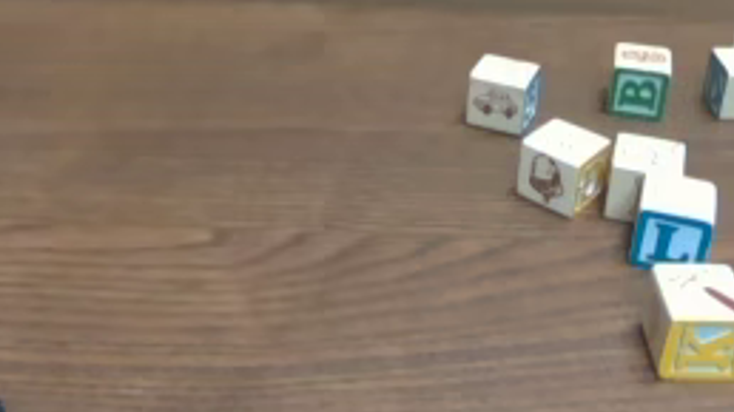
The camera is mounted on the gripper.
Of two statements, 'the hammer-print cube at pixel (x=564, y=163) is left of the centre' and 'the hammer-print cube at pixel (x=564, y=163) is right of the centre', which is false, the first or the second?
The first.
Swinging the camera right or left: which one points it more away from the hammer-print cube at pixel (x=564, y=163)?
Left.
